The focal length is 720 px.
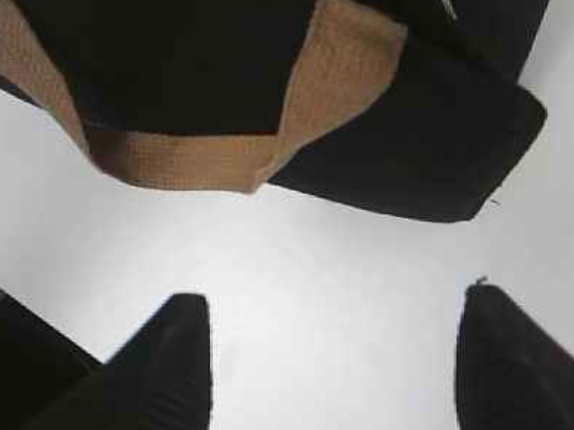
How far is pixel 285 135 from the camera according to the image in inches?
7.78

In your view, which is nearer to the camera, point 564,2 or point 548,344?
point 548,344

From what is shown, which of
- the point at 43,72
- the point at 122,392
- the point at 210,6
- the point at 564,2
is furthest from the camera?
the point at 564,2

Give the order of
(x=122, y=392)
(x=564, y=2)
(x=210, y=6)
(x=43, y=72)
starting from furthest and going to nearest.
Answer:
1. (x=564, y=2)
2. (x=43, y=72)
3. (x=210, y=6)
4. (x=122, y=392)

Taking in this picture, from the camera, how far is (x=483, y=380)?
103 mm

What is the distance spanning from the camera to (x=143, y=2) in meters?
0.187

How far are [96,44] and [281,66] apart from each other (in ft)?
0.209

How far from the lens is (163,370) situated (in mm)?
95

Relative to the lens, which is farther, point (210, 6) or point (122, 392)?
point (210, 6)

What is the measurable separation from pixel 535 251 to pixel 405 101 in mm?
217

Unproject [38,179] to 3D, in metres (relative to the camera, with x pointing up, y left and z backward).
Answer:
(0.019, 0.134, -0.405)

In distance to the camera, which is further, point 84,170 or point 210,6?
point 84,170

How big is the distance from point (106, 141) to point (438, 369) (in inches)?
8.24

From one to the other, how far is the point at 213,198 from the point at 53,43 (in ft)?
0.572

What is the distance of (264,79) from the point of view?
0.198m

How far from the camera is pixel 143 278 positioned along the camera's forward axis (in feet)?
1.325

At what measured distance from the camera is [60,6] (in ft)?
0.667

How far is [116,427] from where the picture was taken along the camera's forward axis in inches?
3.18

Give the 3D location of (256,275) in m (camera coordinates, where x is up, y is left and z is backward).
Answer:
(-0.032, 0.016, -0.392)

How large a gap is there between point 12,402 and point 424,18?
2.314 feet

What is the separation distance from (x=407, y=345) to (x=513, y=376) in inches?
11.63

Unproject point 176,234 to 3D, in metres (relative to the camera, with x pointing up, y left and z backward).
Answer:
(-0.010, 0.059, -0.397)

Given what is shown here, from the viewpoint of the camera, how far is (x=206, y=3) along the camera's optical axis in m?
0.175
